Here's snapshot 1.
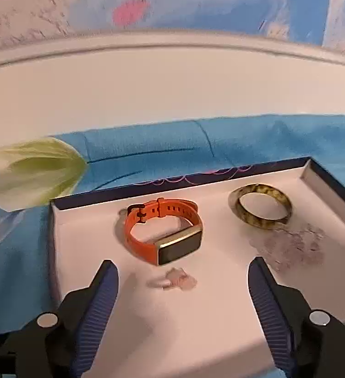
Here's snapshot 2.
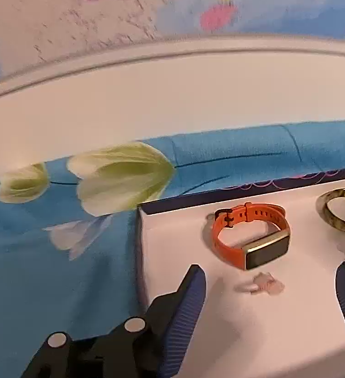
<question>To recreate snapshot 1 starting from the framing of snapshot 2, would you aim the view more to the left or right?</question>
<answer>right</answer>
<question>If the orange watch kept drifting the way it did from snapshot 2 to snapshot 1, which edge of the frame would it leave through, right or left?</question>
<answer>left</answer>
